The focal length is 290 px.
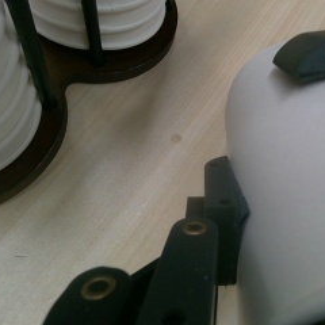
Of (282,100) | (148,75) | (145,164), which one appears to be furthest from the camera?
(148,75)

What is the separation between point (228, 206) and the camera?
76mm

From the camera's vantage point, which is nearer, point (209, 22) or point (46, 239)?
point (46, 239)

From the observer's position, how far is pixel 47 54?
0.574 feet

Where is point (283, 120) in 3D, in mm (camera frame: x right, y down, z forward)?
(34, -11, 77)

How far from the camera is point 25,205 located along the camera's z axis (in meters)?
0.159

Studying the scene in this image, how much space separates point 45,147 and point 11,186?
0.079ft

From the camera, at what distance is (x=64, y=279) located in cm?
14.9

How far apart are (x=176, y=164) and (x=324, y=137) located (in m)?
0.115

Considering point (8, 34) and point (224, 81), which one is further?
point (224, 81)

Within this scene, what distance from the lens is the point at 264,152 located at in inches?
3.10

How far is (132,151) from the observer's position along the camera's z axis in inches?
6.89

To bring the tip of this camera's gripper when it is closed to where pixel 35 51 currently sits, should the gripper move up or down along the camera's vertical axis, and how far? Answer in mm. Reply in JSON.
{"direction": "up", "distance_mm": 52}

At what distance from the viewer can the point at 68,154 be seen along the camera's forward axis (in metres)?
0.170

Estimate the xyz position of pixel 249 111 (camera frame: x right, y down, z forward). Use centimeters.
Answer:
(2.9, -1.7, 9.4)

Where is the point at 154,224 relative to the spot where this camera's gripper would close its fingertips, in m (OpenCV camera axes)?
(-0.030, 0.026, 0.052)

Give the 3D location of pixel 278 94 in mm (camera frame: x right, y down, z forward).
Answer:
(35, -21, 85)

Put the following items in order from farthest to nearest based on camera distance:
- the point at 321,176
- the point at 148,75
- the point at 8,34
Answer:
the point at 148,75
the point at 8,34
the point at 321,176

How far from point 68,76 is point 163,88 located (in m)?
0.055

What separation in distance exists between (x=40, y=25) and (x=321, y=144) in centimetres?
15.6

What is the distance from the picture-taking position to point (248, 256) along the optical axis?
2.84 inches

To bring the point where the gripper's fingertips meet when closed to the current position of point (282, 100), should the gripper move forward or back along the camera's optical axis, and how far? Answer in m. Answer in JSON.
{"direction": "back", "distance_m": 0.029}

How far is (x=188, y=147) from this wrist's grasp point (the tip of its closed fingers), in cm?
7.2

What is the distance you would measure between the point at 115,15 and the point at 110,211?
0.101 metres

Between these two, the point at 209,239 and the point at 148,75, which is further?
the point at 148,75

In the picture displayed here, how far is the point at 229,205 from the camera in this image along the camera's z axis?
0.076 metres

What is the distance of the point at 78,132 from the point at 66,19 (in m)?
0.058
